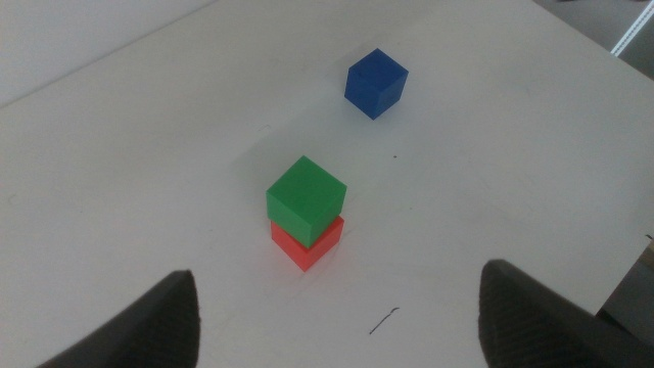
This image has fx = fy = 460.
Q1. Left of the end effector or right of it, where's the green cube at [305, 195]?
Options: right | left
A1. left

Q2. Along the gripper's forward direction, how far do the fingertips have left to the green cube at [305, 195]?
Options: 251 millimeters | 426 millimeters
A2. 251 millimeters

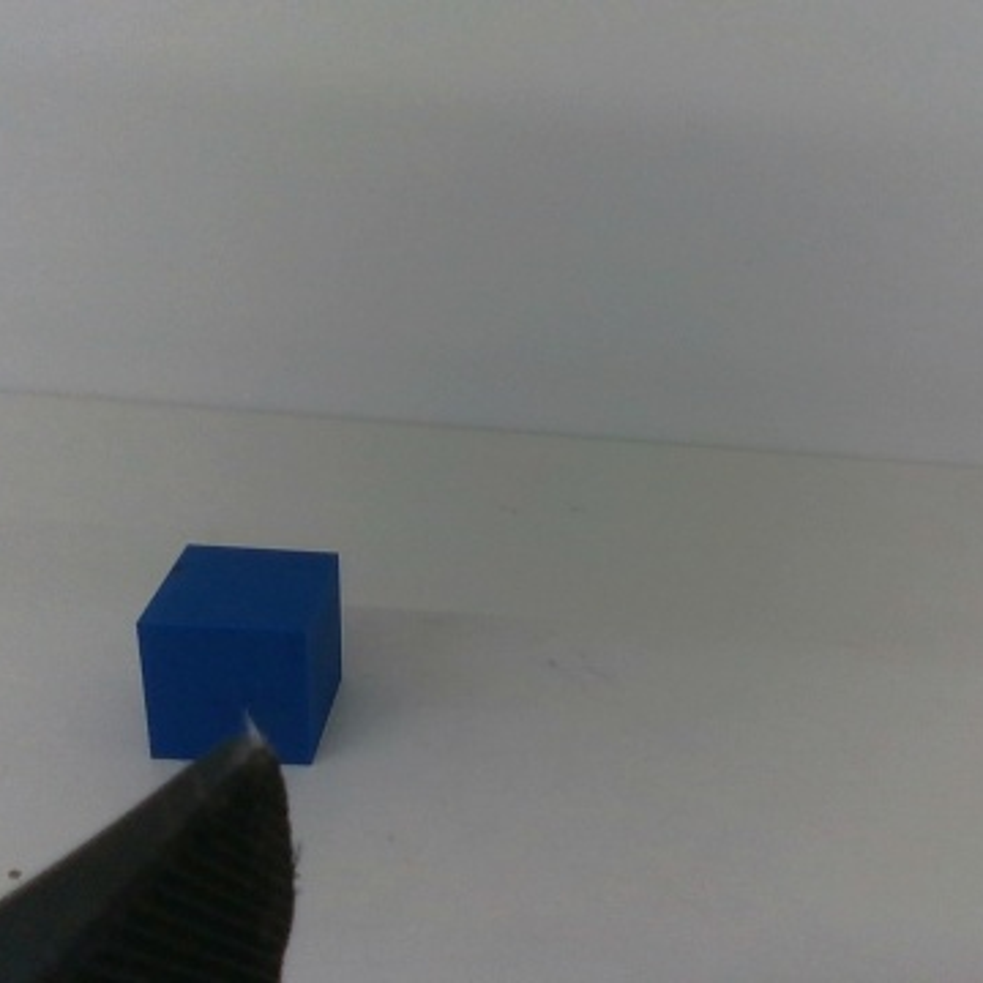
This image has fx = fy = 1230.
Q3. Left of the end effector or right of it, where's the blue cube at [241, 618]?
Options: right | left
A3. left

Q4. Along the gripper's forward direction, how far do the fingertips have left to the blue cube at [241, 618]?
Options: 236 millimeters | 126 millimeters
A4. 236 millimeters

